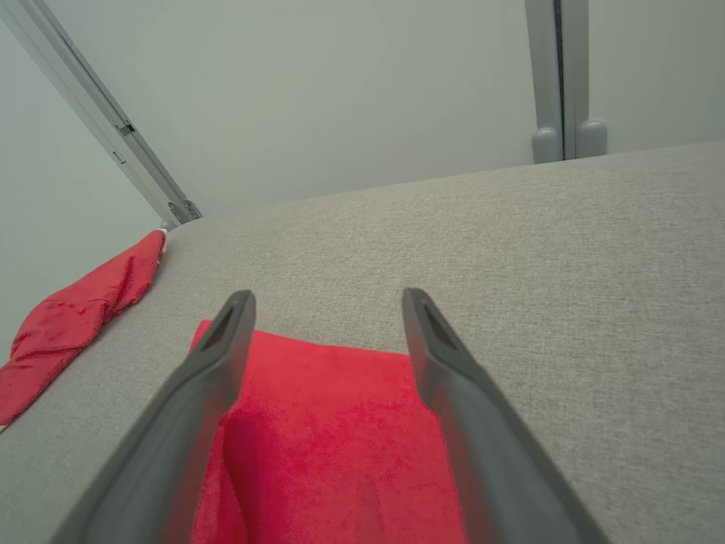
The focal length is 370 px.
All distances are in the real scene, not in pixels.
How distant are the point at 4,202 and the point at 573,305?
97.9 centimetres

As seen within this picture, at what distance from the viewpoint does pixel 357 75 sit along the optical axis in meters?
0.689

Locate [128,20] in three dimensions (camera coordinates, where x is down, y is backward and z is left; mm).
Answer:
(-552, -733, 508)

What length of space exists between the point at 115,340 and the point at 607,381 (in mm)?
446

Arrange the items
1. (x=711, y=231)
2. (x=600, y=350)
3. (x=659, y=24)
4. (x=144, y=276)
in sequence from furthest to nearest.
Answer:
(x=659, y=24)
(x=144, y=276)
(x=711, y=231)
(x=600, y=350)

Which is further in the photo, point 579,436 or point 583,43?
point 583,43

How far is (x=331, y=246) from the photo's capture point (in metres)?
0.371

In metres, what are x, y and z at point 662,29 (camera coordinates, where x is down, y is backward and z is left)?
(-0.322, -0.521, -0.398)

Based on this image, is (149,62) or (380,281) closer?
(380,281)

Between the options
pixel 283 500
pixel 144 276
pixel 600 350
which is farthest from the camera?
pixel 144 276

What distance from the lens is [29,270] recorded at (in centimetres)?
70.6

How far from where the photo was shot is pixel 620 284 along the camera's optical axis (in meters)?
0.235

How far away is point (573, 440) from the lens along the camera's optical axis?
7.21 inches

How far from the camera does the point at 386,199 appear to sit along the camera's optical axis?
424 mm

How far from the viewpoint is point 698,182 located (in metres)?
0.281

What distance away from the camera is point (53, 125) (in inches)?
29.61

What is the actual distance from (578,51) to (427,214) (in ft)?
1.388

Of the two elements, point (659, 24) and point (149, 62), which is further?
point (149, 62)

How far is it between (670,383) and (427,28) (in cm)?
60.8

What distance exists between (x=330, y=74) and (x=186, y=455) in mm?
758

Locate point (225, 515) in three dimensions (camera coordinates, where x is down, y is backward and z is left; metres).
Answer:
(0.114, -0.166, 0.064)

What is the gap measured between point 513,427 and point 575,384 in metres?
0.156

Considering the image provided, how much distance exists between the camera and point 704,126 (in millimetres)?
585
